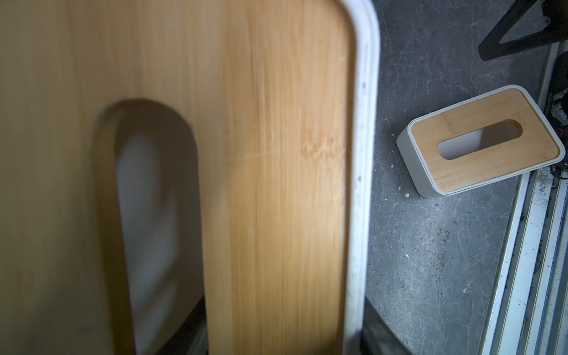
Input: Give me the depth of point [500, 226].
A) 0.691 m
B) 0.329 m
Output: B
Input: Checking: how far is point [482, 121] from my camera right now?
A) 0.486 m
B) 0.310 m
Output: B
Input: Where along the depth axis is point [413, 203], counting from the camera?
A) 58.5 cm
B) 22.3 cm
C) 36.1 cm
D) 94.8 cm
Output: C
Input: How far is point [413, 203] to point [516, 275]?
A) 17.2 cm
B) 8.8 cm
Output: A
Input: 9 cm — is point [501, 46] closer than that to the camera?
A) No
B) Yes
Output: A
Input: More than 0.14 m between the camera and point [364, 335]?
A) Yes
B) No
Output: B
